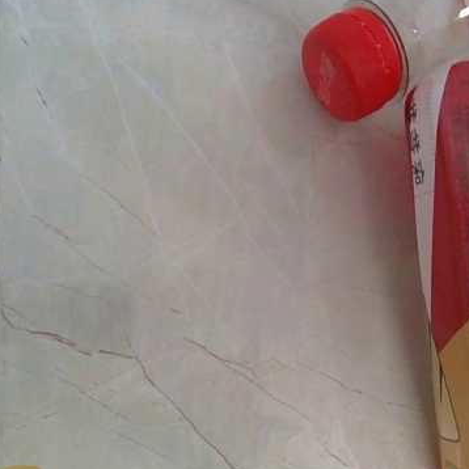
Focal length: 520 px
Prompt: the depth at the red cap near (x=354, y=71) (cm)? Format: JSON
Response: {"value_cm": 14}

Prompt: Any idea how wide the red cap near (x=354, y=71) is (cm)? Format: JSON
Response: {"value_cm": 3}

